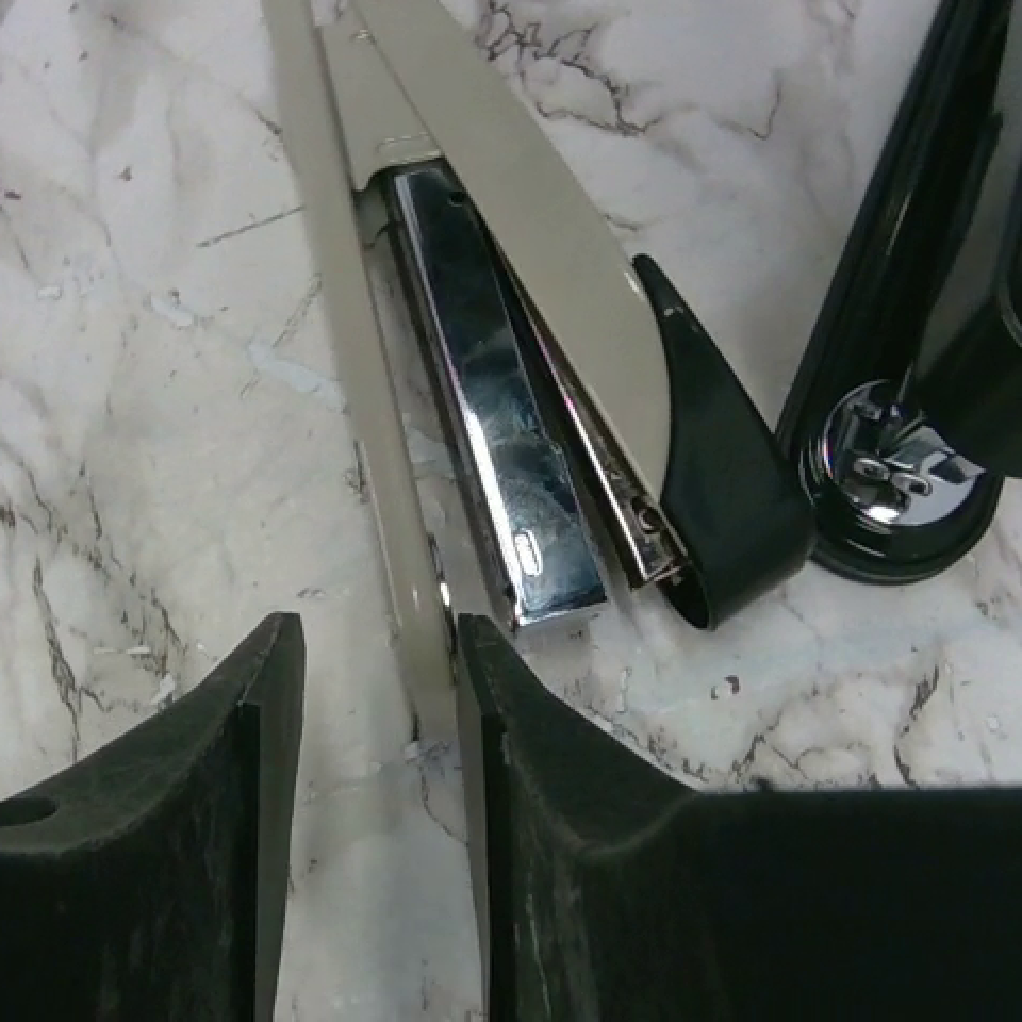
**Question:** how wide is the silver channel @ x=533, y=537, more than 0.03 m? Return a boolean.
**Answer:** false

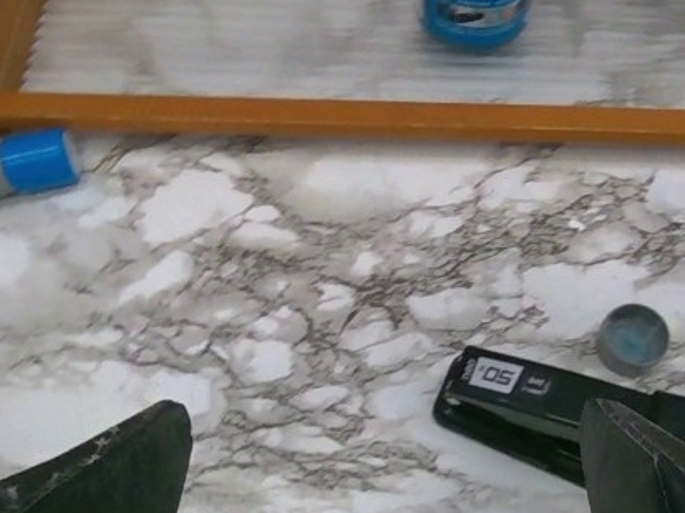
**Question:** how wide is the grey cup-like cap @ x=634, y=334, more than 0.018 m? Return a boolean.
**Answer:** true

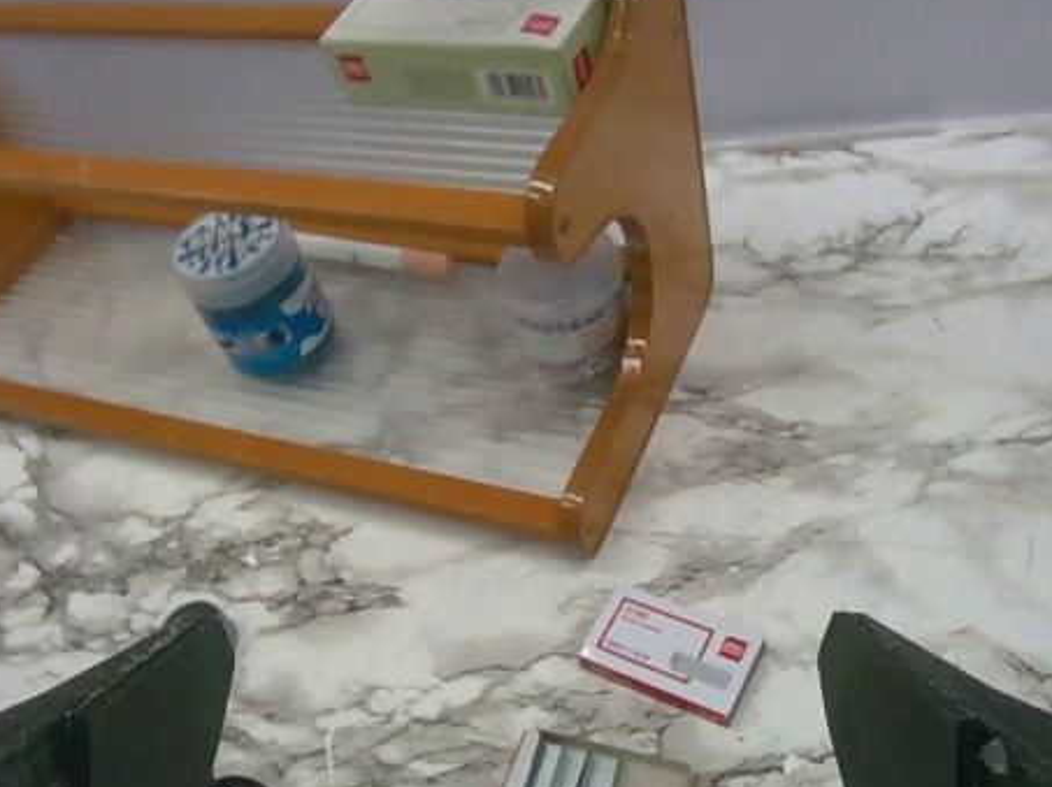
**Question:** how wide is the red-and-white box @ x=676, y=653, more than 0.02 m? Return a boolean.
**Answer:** true

